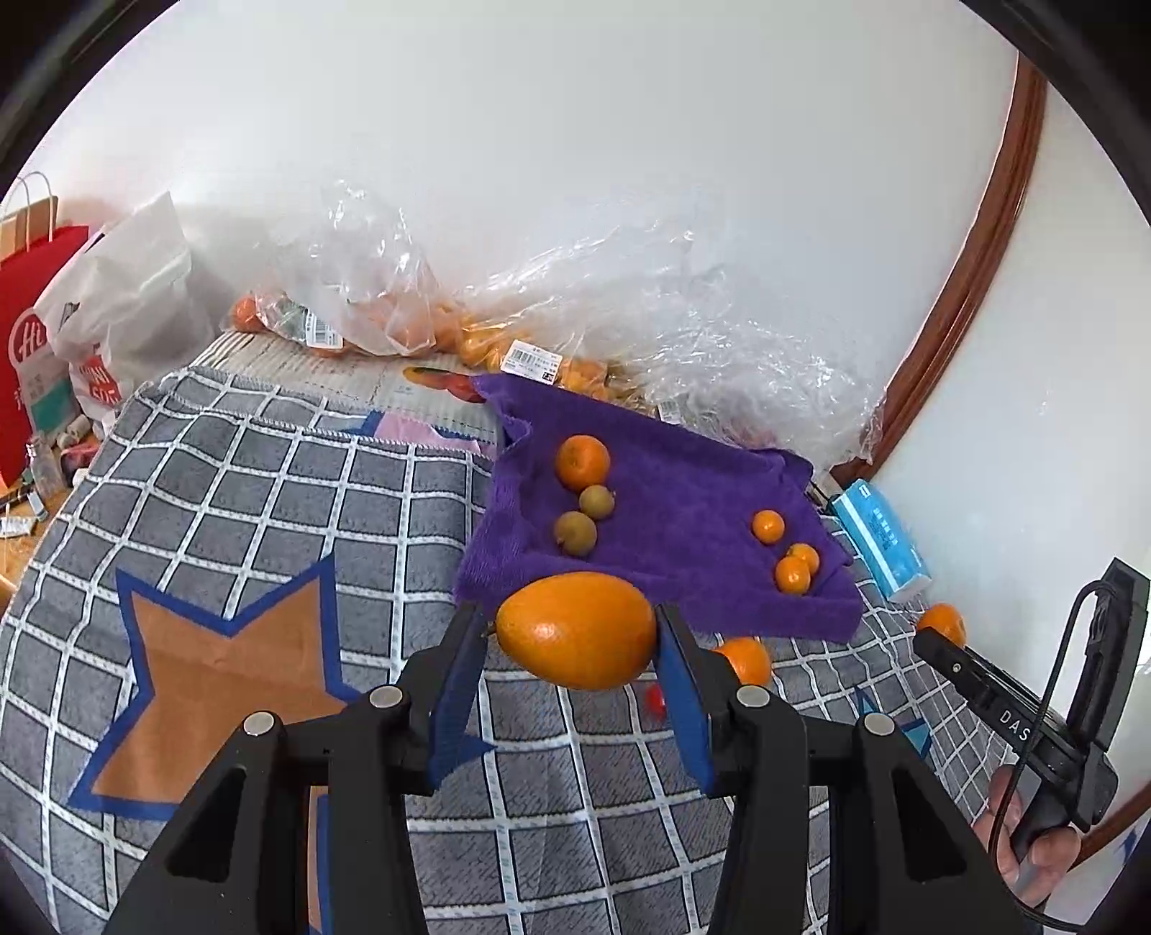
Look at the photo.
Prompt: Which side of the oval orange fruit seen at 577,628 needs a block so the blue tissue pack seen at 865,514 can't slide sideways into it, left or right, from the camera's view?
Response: Right

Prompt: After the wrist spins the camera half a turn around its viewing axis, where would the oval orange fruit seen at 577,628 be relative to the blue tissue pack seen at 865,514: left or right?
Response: Right

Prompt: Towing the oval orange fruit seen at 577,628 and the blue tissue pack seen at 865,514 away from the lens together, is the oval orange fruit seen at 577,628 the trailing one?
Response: Yes

